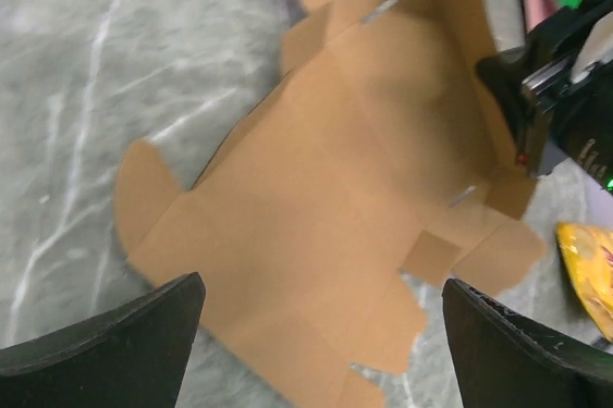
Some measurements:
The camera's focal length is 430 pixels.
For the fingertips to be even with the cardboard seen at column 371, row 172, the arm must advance 17.1 centimeters.
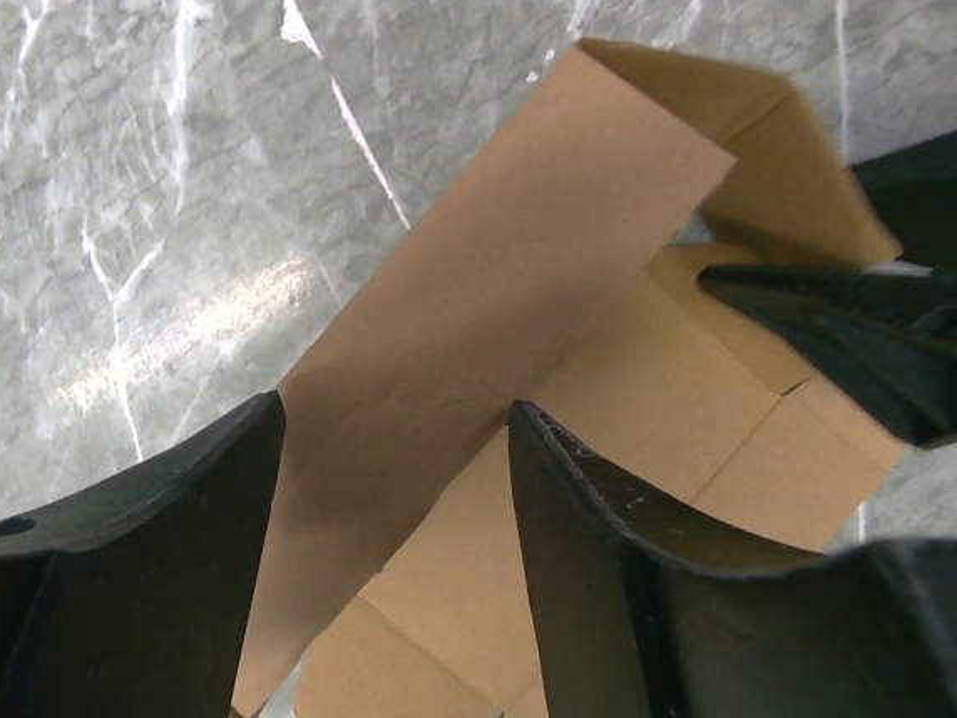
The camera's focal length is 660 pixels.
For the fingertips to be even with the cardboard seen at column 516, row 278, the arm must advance 2.6 centimeters.
